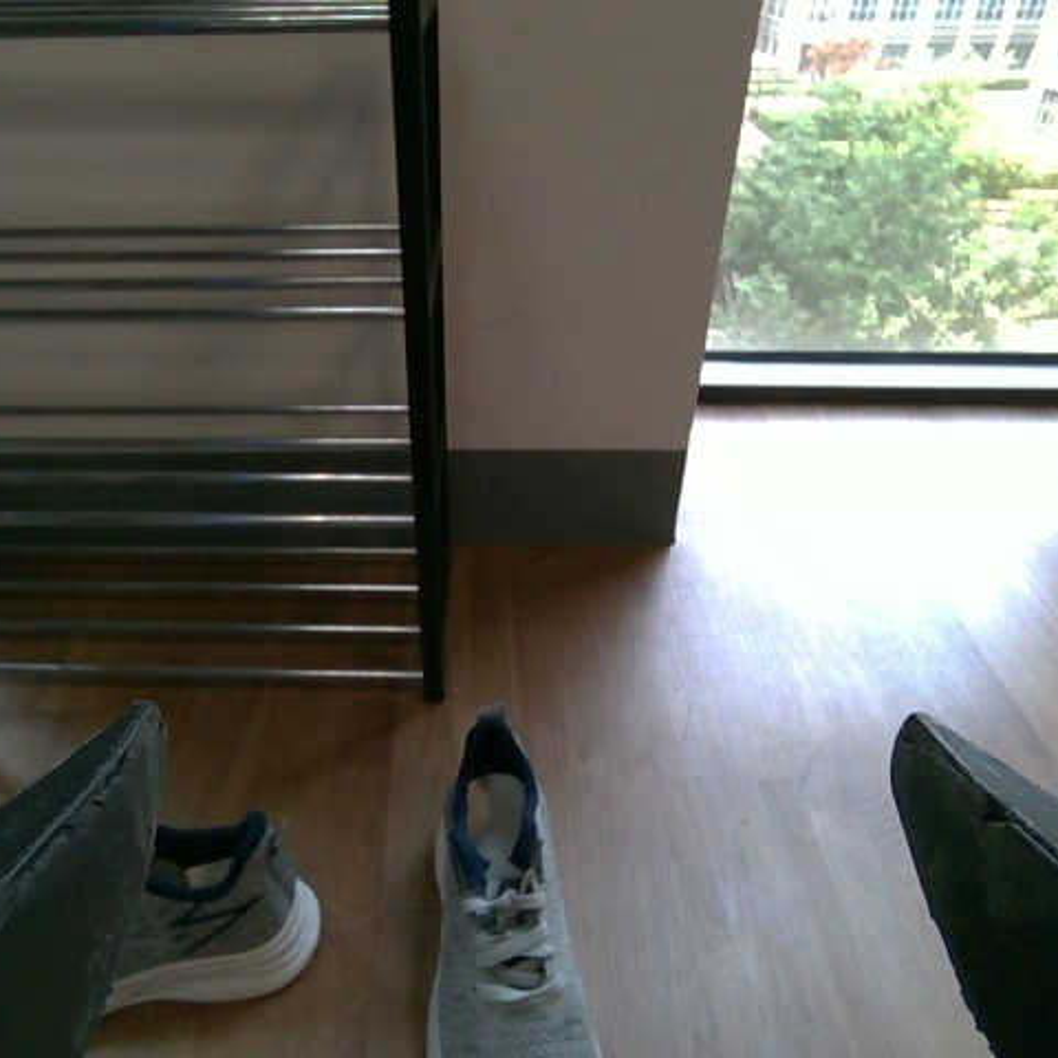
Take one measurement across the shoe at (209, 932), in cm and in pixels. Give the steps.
Real size ≈ 11.4 cm
Opposite edges: (199, 830), (216, 1001)
Size in the image = √((216 − 199)² + (1001 − 830)²) = 172 px
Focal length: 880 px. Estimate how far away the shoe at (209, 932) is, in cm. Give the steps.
Distance from the camera = focal length × real size / size in the image = 880 × 11.4 / 172 = 58.3 cm
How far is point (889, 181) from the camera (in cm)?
118.4
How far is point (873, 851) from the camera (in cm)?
66.7
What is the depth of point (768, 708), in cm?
78.6
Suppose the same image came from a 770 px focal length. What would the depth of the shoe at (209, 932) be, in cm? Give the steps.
Distance from the camera = focal length × real size / size in the image = 770 × 11.4 / 172 = 51.0 cm
